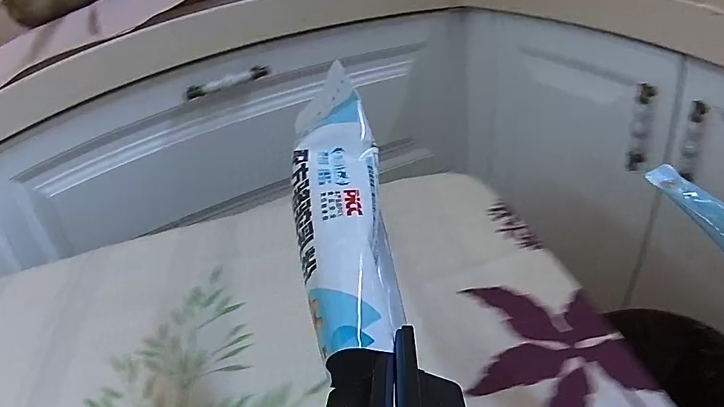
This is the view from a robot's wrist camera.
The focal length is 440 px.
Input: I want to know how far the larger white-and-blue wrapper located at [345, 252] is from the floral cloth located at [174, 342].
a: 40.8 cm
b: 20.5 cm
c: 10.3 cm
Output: b
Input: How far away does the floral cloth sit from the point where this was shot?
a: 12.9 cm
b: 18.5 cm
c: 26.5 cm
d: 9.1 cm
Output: c
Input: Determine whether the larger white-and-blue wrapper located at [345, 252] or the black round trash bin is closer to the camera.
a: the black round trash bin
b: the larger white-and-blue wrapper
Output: b
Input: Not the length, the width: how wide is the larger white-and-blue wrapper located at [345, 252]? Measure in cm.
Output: 2.8 cm.
